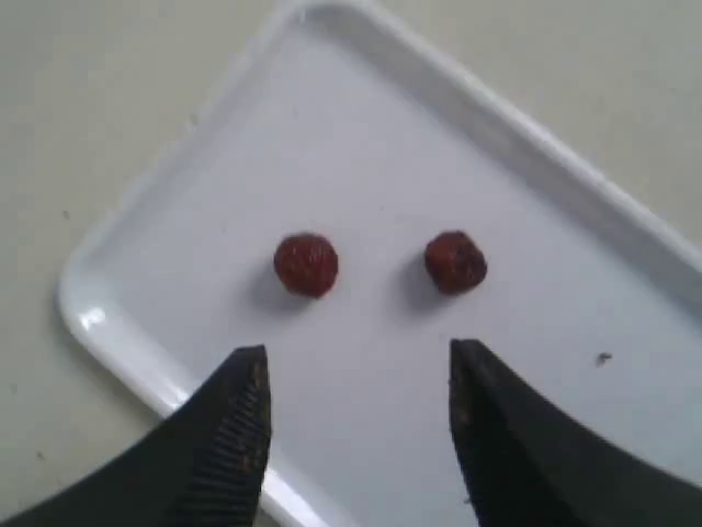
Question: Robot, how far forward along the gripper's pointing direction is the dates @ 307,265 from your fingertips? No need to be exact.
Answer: That'd be 4 in.

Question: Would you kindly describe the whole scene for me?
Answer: A shallow, pale tray with raised edges rests on a light beige surface, seen from above. Two small, dark red, roundish items sit apart on it, along with a tiny dark speck. Two dark gripper fingers reach in from the bottom of the view.

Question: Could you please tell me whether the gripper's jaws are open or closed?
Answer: The gripper's jaws are open, with a clear gap between them.

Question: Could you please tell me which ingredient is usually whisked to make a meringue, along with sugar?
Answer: Egg whites

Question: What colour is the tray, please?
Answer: The tray is white.

